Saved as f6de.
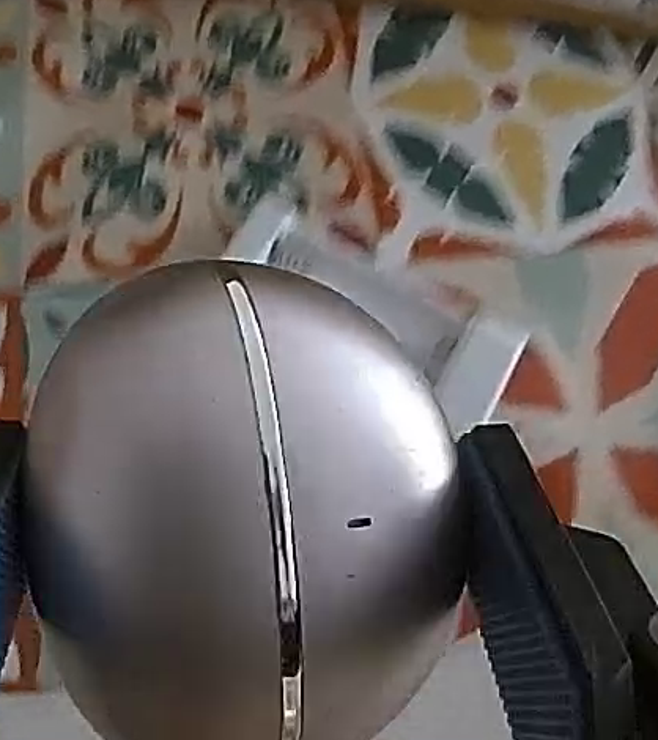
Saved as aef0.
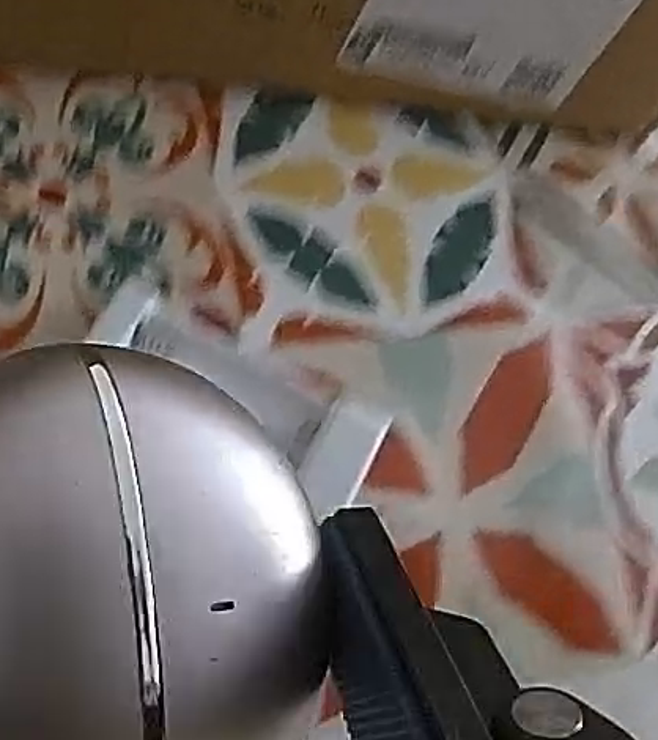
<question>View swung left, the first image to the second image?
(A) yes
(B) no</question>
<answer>(B) no</answer>
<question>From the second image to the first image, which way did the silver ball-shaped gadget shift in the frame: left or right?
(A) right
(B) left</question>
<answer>(A) right</answer>
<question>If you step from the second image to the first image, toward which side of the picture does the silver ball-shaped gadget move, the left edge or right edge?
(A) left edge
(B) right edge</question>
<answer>(B) right edge</answer>
